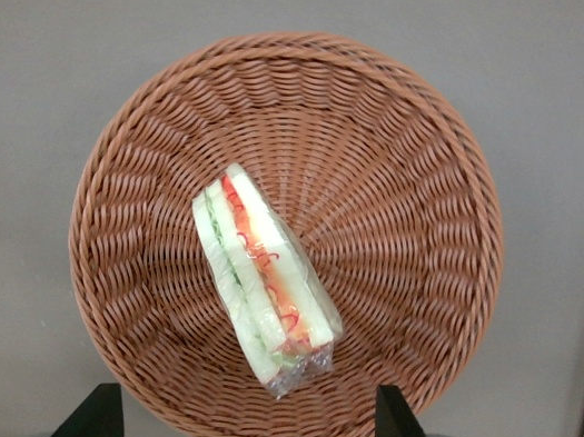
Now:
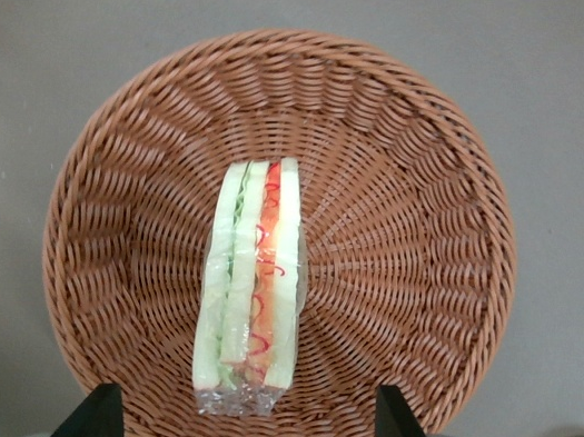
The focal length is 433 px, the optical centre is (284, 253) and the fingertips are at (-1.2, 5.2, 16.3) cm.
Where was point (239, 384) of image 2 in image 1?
[294, 360]
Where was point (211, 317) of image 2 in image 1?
[243, 324]
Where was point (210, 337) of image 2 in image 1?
[252, 339]
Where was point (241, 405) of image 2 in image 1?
[305, 374]
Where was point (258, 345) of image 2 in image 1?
[289, 321]
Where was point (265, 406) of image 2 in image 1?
[321, 364]
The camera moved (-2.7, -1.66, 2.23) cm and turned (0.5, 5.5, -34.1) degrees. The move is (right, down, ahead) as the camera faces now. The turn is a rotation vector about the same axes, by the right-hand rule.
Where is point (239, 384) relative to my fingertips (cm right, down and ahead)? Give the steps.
In image 1: (294, 360)
Lens distortion: small
Corrected for the turn = (294, 360) rotated by (-0.5, -5.5, 34.1) degrees = (191, 340)
Disparity in x = 191 - 239 = -48 px
Pixels from centre = 191 - 284 = -93 px
Depth = (focal length * move right - pixels from centre * move ahead) / disparity = (433 * (-2.7) - (-93) * 2.23) / (-48) = (-1169.1 - (-207.39)) / (-48) = -961.71 / (-48) = 20.0 cm
Right of the camera = (x - centre x) * depth / focal length = (239 - 284) * 20.0 / 433 = -2.1 cm
Down from the camera = (y - centre y) * depth / focal length = (384 - 253) * 20.0 / 433 = 6.1 cm
From the fingertips = (right, down, depth) - fingertips = (-2.1, 6.1, 20.0) - (-1.2, 5.2, 16.3) = (-0.9, 0.9, 3.7) cm
Would closing now pinch that exact spot? no
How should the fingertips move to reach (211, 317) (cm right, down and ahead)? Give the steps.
In image 1: (243, 324)
Lens distortion: small
Corrected for the turn = (243, 324) rotated by (-0.5, -5.5, 34.1) degrees = (168, 281)
Disparity in x = 168 - 211 = -43 px
Pixels from centre = 168 - 284 = -116 px
Depth = (focal length * move right - pixels from centre * move ahead) / disparity = (433 * (-2.7) - (-116) * 2.23) / (-43) = (-1169.1 - (-258.68)) / (-43) = -910.42 / (-43) = 21.2 cm
Right of the camera = (x - centre x) * depth / focal length = (211 - 284) * 21.2 / 433 = -3.6 cm
Down from the camera = (y - centre y) * depth / focal length = (317 - 253) * 21.2 / 433 = 3.1 cm
From the fingertips = (right, down, depth) - fingertips = (-3.6, 3.1, 21.2) - (-1.2, 5.2, 16.3) = (-2.4, -2.1, 4.9) cm
Would closing now pinch that exact spot? no
